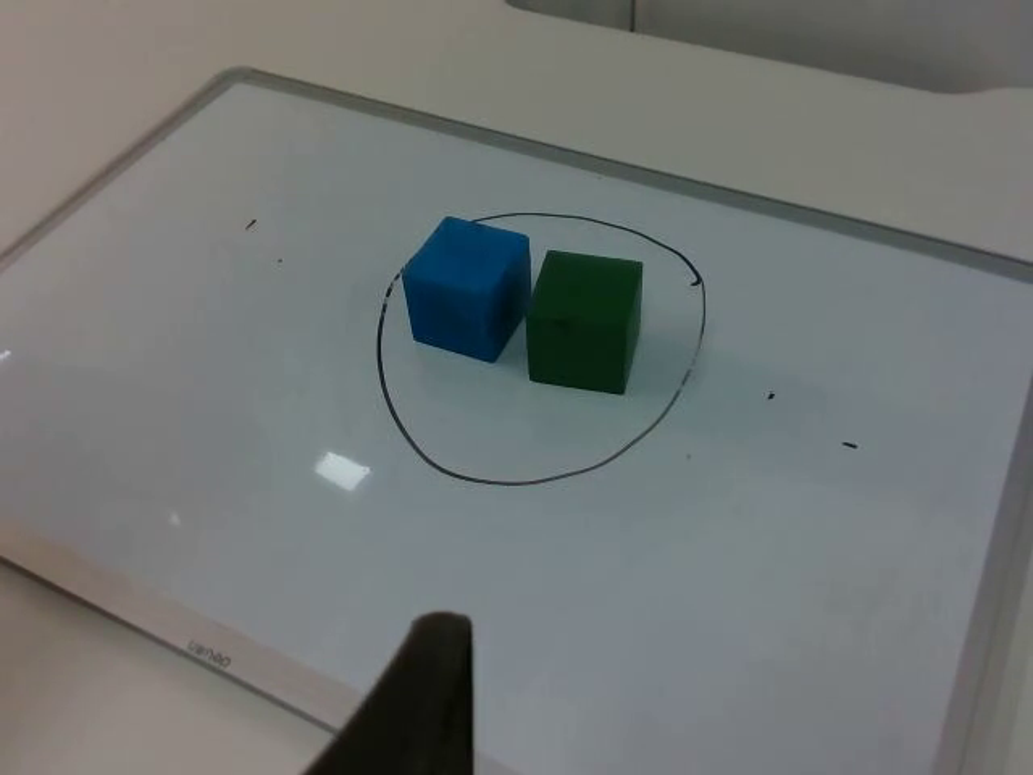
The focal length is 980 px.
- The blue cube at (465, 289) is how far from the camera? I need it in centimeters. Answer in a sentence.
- In this image, the depth of the blue cube at (465, 289) is roughly 48.7 cm.
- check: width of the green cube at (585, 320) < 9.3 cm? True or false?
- true
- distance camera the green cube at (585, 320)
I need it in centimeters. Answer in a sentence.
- Measured from the camera, the green cube at (585, 320) is 46.8 cm away.
